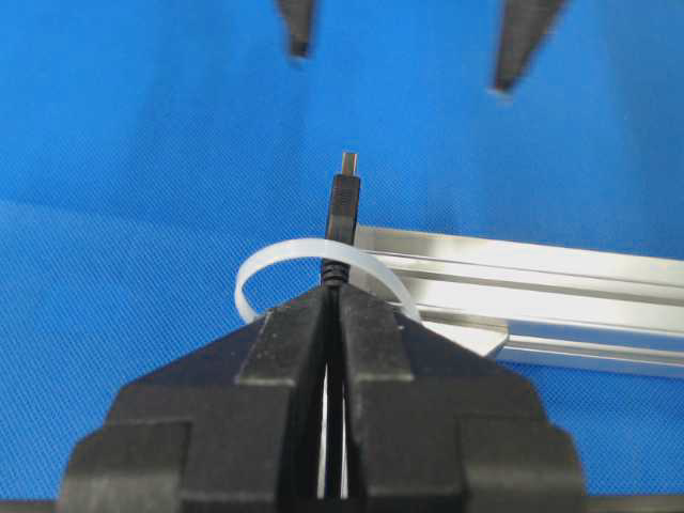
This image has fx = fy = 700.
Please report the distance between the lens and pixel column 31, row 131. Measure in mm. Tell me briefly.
The range from the camera to pixel column 31, row 131 is 270 millimetres.
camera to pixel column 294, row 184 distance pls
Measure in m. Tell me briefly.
The camera sees pixel column 294, row 184 at a depth of 0.269 metres.
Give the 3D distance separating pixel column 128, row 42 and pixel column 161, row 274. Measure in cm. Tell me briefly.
Measured point to point, pixel column 128, row 42 and pixel column 161, row 274 are 12.7 centimetres apart.
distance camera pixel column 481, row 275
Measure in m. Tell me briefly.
From where the picture was taken, pixel column 481, row 275 is about 0.218 metres away.
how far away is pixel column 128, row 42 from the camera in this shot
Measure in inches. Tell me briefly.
The depth of pixel column 128, row 42 is 12.1 inches.
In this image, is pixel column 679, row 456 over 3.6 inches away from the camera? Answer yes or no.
Yes.
